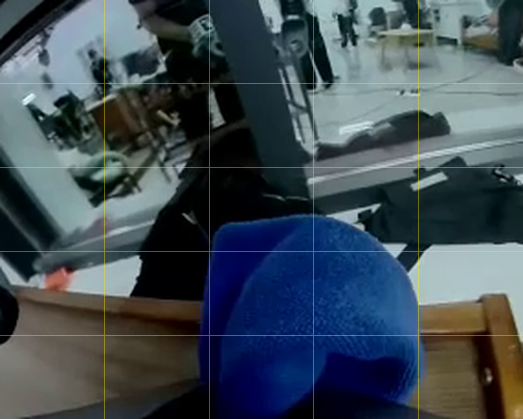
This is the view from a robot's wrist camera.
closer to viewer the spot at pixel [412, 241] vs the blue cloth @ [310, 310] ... blue cloth @ [310, 310]
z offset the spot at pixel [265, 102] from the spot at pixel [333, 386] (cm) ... 38.4
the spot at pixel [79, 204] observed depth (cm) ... 108.0
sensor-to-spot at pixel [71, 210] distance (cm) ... 101.9
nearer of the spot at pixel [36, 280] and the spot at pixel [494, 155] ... spot at pixel [494, 155]
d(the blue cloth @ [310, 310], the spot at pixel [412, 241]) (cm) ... 49.2
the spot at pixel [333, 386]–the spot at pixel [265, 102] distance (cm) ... 44.9
